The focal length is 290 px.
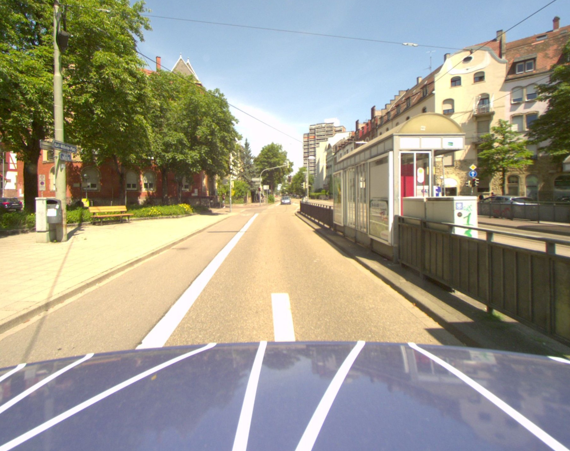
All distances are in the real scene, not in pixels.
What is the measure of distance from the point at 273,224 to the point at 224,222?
400cm

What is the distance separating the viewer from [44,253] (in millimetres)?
7419

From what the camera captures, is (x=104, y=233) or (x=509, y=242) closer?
(x=509, y=242)

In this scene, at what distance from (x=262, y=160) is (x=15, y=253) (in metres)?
55.5

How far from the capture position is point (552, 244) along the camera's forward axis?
10.0 meters

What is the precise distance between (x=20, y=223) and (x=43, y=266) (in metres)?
6.03

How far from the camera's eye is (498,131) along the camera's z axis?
33.4 meters

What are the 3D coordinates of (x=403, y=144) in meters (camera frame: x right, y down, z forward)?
(2.24, -1.56, 5.62)

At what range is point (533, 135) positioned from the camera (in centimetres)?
2290

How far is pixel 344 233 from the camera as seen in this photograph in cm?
970

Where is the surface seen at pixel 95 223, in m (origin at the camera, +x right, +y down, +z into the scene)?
(-8.93, -0.09, 13.00)

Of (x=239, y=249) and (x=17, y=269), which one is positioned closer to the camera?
(x=17, y=269)

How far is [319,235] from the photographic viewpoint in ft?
37.8

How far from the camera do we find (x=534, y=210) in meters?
14.2

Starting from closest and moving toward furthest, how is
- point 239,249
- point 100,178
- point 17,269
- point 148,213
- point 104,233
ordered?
point 17,269, point 239,249, point 104,233, point 148,213, point 100,178

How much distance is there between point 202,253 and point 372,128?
62528mm

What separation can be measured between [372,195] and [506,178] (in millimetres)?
38781

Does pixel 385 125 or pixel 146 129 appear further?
pixel 385 125

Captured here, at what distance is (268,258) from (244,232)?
5.51 meters

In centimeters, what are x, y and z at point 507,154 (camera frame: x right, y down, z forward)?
(2416, -781, 3294)

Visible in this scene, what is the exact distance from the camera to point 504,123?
32727 millimetres

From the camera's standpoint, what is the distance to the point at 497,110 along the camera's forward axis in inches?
1421

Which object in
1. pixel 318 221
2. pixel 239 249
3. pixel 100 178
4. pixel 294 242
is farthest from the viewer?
pixel 100 178
